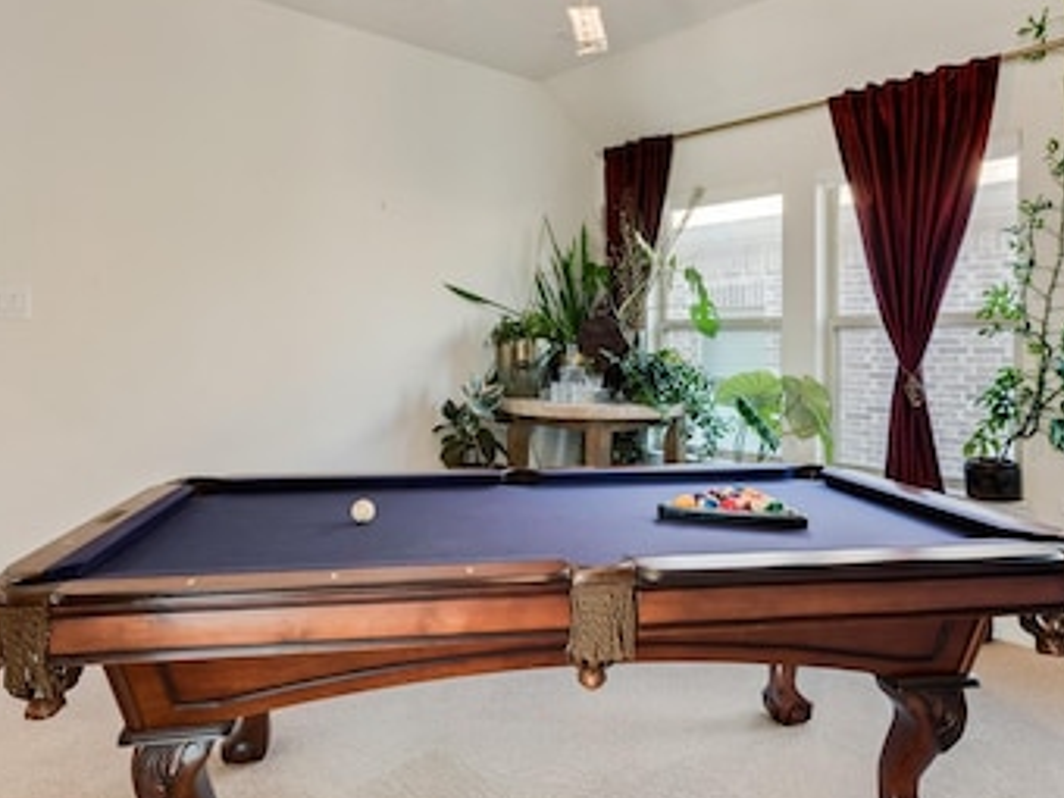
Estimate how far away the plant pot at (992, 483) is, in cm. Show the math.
Edges: (962, 480), (1022, 480)
Physical size ≈ 22.4 cm
Size in the image = 1022 − 962 = 60 px
Focal length ≈ 860 px
Distance from the camera = focal length × physical size / size in the image = 860 × 22.4 / 60 = 321.1 cm
